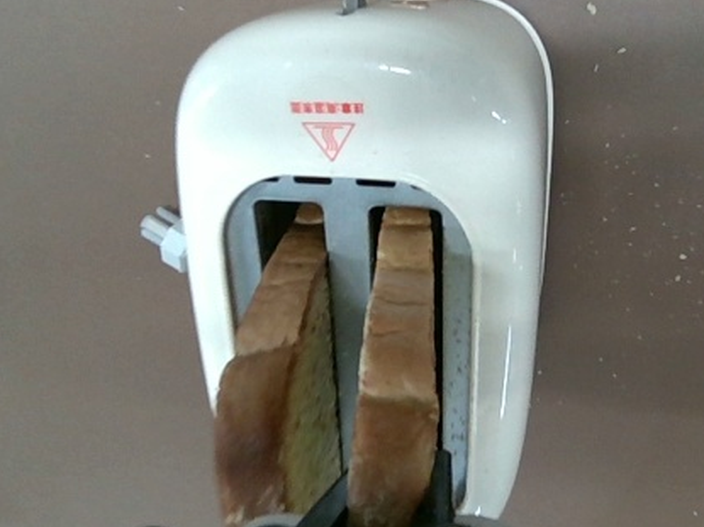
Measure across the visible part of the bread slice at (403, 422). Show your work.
Actual span ≈ 1.6 cm
Edge pixels: (356, 418), (437, 426)
Span in pixels = √((437 − 356)² + (426 − 418)²) = 81 px
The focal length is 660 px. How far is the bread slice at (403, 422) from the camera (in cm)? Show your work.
Depth = focal length × actual span / span in pixels = 660 × 1.6 / 81 = 13.0 cm
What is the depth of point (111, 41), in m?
0.38
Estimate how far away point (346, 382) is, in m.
0.25
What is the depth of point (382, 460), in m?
0.13
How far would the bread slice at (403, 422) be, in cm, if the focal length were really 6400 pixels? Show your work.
Depth = focal length × actual span / span in pixels = 6400 × 1.6 / 81 = 126.4 cm
